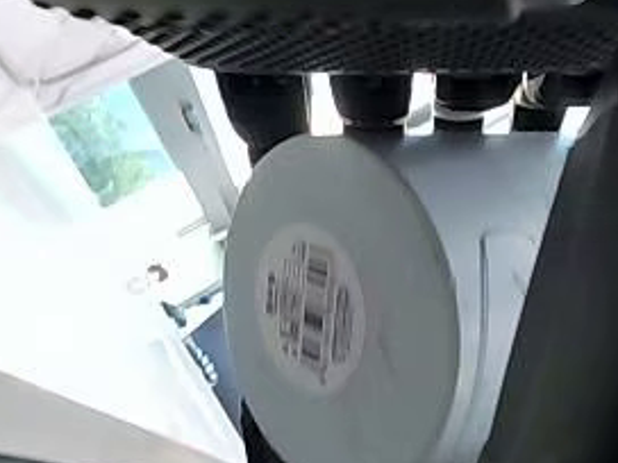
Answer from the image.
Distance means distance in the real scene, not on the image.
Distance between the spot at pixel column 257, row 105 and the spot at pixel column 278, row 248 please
0.026 metres
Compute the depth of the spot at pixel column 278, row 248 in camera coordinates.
0.128 metres
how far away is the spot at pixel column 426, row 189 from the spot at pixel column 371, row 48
0.041 metres
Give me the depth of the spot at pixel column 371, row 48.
0.071 metres
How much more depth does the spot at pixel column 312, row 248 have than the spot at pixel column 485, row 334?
0.023 metres
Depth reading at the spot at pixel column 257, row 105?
0.122 metres
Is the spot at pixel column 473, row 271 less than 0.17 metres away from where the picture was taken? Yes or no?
yes
